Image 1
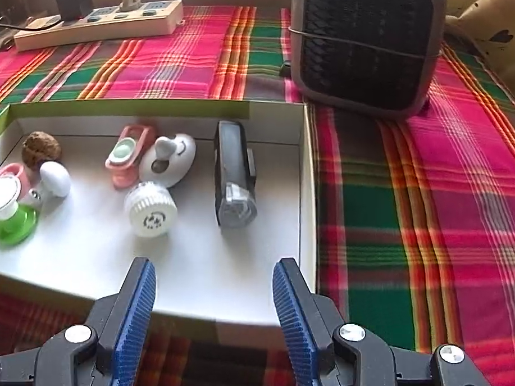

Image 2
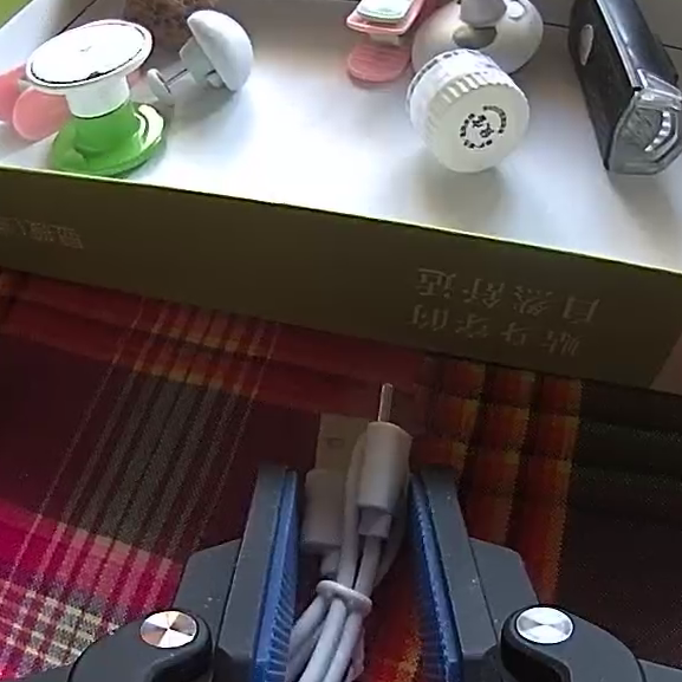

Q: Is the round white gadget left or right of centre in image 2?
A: right
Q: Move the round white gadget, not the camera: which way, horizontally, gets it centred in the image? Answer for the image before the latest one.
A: right
